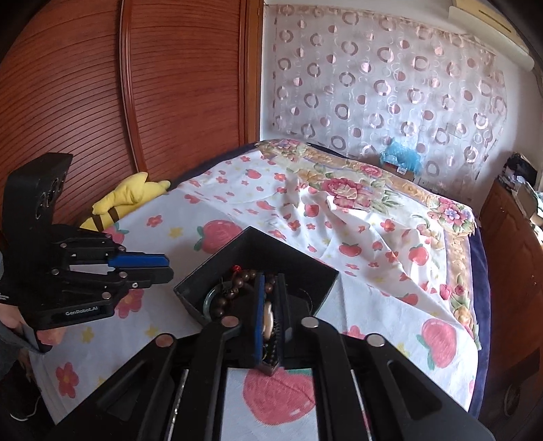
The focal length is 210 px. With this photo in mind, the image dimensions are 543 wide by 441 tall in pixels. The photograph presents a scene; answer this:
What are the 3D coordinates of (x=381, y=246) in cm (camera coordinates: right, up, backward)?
(35.6, -8.1, -61.2)

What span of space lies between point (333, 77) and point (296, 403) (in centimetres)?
207.5

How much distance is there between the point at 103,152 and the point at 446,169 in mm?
2309

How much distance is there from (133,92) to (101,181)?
1.244 feet

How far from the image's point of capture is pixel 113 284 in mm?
119

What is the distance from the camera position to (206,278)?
23.2 cm

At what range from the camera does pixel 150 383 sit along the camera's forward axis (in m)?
0.042

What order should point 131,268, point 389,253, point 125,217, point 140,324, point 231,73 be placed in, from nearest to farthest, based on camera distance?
1. point 131,268
2. point 140,324
3. point 125,217
4. point 389,253
5. point 231,73

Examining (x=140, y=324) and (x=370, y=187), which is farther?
(x=370, y=187)

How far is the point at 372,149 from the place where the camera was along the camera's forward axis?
5.620ft

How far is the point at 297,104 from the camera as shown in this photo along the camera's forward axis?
6.108 ft

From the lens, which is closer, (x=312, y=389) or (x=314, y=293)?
(x=312, y=389)

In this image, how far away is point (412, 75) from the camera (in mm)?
1126

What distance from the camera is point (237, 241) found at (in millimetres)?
258

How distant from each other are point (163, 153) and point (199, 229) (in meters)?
0.698

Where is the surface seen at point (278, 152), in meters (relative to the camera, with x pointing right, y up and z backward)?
(0.039, 0.405, -1.211)

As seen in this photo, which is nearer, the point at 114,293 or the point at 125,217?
the point at 114,293

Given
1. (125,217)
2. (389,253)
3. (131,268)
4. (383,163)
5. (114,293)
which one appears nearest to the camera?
(114,293)

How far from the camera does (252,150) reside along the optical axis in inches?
46.16

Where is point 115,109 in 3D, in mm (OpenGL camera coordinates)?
(-611, 446, -573)

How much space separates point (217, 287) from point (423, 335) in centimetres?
28.5

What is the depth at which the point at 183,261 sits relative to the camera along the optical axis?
0.291 m

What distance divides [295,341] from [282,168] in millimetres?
1074
